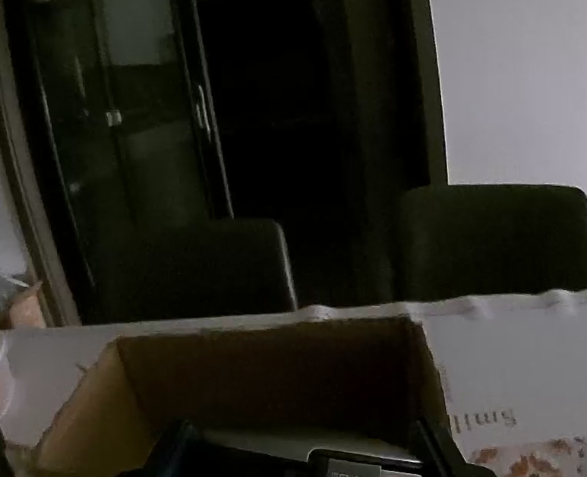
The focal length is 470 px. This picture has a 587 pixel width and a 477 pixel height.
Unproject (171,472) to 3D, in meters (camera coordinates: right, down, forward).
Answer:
(-0.025, 0.046, 0.083)

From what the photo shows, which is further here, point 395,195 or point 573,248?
point 395,195

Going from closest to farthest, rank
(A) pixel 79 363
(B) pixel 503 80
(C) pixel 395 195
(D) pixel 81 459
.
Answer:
(D) pixel 81 459, (A) pixel 79 363, (B) pixel 503 80, (C) pixel 395 195

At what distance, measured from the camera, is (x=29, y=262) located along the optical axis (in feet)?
5.479

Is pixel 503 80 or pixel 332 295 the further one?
pixel 332 295

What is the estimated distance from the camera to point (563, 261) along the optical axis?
0.722 metres

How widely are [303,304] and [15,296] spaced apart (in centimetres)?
113.4

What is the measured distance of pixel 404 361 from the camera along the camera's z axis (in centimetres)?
31.4

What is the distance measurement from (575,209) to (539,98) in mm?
696

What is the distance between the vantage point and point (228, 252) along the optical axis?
740mm

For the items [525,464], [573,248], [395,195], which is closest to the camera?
[525,464]

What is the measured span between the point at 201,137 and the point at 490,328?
4.018ft

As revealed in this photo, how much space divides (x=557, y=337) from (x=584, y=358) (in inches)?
2.07

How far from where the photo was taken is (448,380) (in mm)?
460

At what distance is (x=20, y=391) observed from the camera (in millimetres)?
558

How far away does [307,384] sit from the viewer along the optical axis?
0.329 meters

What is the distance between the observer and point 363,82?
1512mm

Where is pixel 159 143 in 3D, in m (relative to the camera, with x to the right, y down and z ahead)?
(-0.466, -0.339, 1.573)

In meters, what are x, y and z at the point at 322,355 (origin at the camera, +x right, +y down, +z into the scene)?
(0.020, 0.082, 0.320)

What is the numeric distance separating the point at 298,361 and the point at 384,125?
4.432 ft

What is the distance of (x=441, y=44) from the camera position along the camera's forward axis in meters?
1.243

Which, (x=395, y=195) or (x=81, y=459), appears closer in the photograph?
(x=81, y=459)

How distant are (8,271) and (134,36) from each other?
106.5cm
